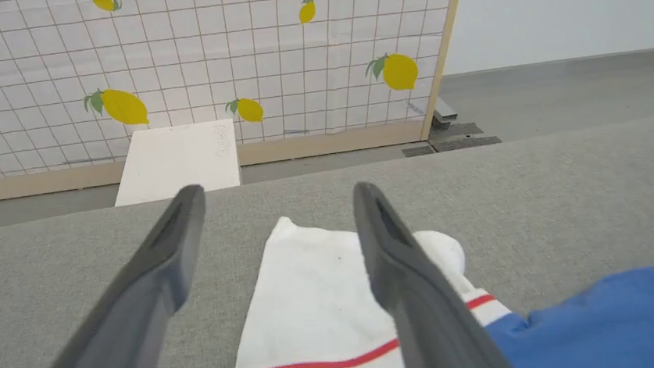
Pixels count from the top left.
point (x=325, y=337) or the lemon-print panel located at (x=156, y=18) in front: point (x=325, y=337)
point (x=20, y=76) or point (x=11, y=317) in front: point (x=11, y=317)
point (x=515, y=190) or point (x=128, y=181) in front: point (x=515, y=190)
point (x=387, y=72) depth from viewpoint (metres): 0.84
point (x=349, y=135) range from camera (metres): 0.93
